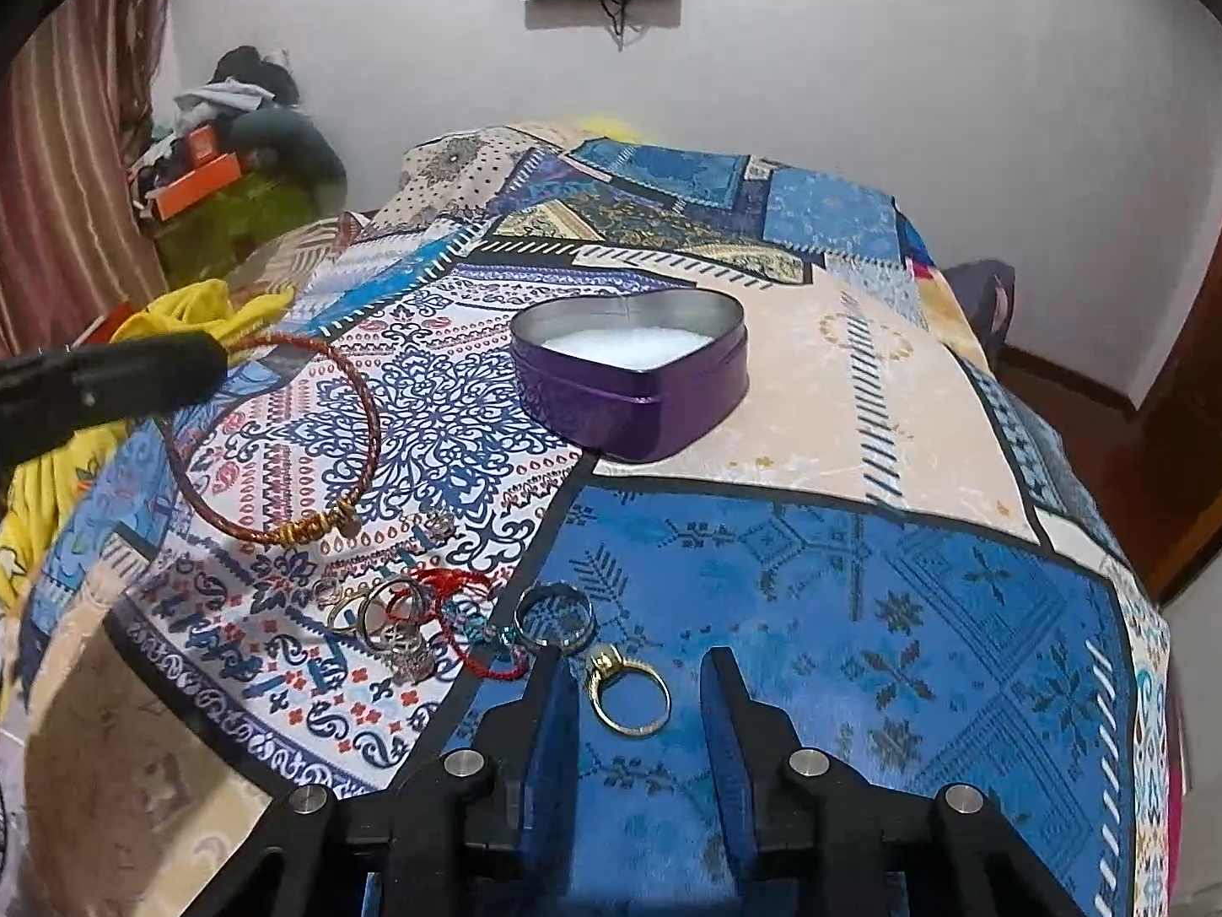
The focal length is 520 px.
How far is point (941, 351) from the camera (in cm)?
24.6
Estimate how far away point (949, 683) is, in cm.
11.0
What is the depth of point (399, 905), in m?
0.047
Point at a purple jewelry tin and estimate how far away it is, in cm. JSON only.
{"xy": [627, 414], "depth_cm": 16.8}
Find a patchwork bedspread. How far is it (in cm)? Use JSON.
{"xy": [895, 547], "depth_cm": 14.0}
